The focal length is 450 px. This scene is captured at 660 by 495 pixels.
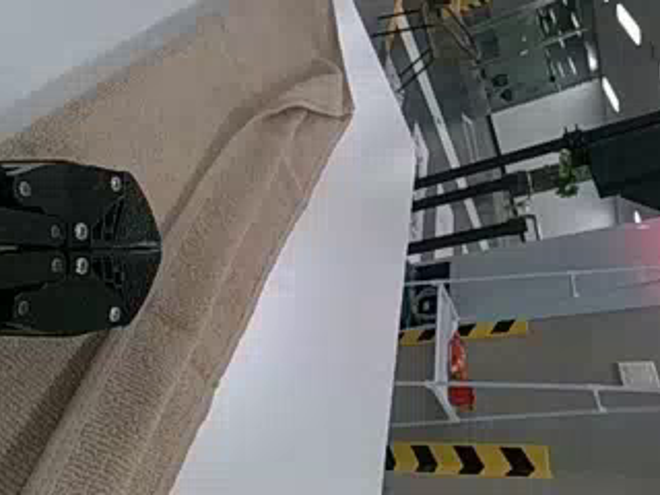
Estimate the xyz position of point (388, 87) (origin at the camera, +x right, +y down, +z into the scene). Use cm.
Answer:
(9.5, -26.1, 73.4)

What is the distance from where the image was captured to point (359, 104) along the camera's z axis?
2.011 ft

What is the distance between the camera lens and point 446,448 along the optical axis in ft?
6.341

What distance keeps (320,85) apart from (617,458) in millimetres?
1839

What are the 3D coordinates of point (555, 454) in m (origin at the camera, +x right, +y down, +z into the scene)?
(0.863, 0.796, 1.749)

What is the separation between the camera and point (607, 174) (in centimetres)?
178.7

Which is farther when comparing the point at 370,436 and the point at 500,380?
the point at 500,380

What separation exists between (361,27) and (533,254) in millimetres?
2139

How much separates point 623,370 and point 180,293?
6.808ft

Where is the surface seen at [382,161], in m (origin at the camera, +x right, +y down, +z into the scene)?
(0.074, -0.122, 0.644)

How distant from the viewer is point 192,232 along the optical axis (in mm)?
277

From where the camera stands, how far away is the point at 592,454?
1.690 meters

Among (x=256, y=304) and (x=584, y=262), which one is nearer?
(x=256, y=304)

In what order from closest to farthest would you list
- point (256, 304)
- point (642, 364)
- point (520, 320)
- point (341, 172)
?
point (256, 304) → point (341, 172) → point (642, 364) → point (520, 320)

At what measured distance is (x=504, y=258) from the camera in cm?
256.1

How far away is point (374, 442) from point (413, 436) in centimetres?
174.3

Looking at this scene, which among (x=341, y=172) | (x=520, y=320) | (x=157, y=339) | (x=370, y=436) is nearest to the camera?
(x=157, y=339)

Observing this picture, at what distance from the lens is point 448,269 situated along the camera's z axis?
2690 millimetres

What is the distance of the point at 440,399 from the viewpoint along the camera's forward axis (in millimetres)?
1806

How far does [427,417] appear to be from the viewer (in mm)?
2028

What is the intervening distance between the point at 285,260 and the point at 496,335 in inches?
81.56

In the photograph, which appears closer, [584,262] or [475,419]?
[475,419]

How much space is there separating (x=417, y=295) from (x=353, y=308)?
2.263 metres
